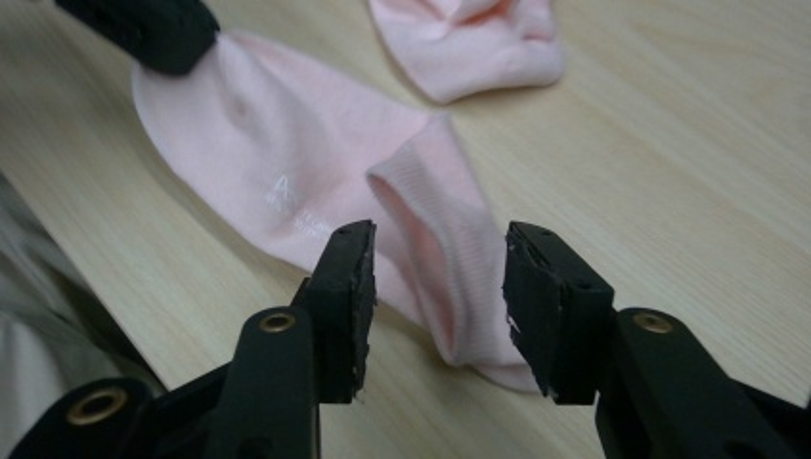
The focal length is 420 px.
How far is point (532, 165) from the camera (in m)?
0.165
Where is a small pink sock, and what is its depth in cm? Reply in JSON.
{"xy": [471, 46], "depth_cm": 16.3}
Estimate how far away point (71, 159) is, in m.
0.162
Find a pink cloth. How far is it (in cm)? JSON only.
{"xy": [305, 157], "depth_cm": 14.5}
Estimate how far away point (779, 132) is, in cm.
17.3
